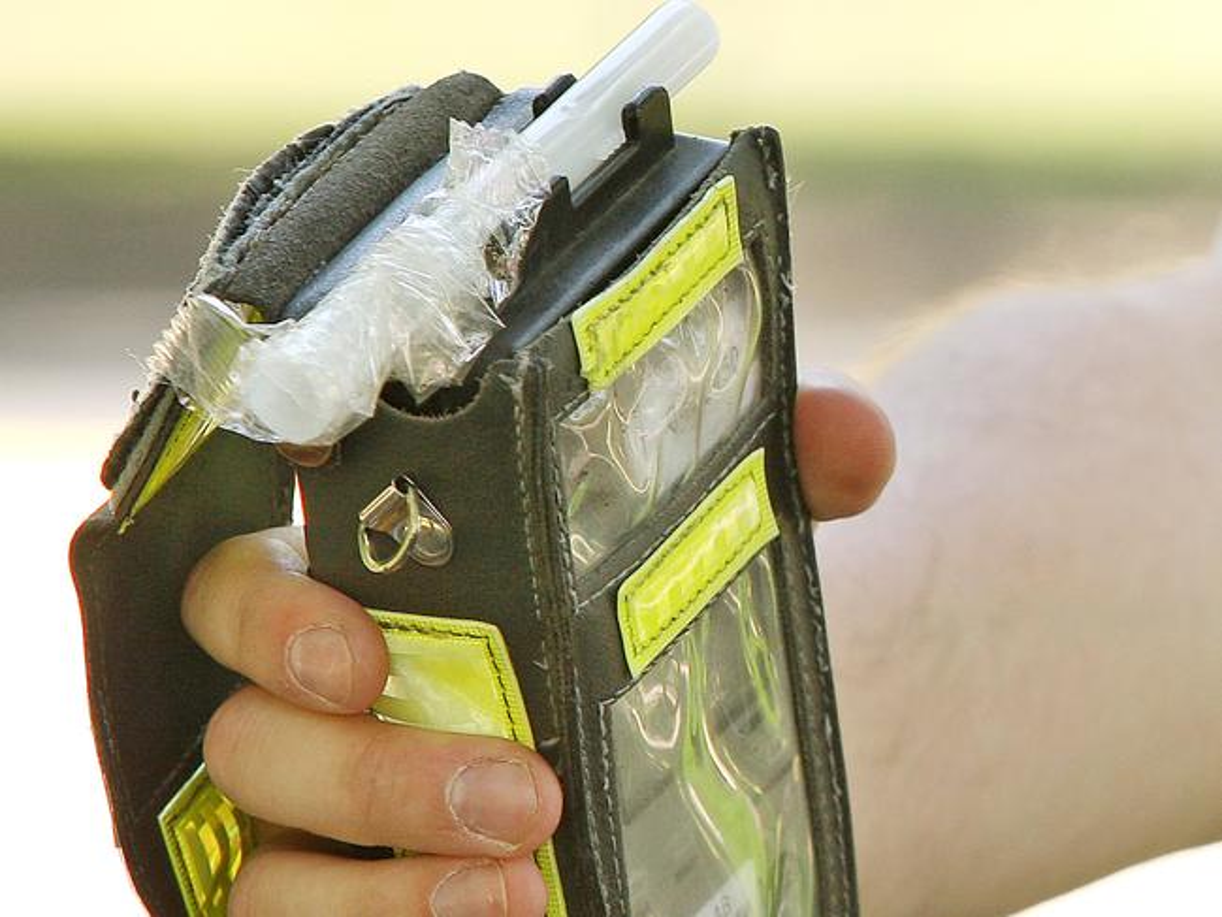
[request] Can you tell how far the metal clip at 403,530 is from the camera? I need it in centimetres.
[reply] 41
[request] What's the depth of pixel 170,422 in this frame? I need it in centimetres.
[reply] 42
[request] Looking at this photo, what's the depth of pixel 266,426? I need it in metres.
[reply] 0.39
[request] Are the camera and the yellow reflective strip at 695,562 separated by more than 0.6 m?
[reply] No
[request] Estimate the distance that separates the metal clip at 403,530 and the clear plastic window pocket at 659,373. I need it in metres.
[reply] 0.05
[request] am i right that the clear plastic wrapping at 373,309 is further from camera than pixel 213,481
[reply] No
